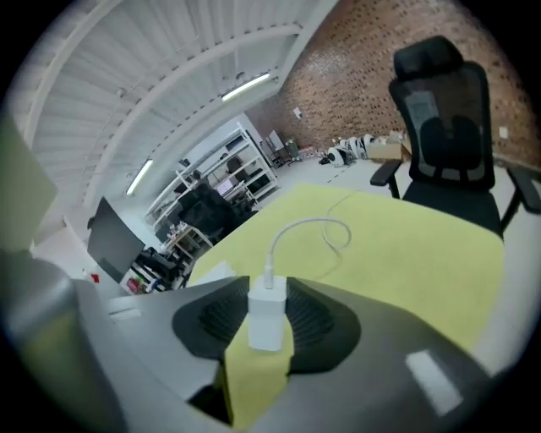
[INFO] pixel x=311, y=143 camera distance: 11 ft
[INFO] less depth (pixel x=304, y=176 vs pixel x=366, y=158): pixel x=366, y=158
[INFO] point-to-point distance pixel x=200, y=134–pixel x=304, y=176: 10 ft
